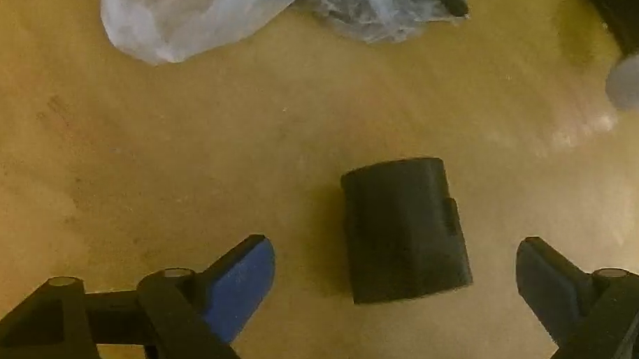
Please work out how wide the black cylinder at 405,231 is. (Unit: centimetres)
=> Approx. 3.9 centimetres
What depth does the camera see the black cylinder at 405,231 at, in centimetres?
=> Approx. 16.5 centimetres
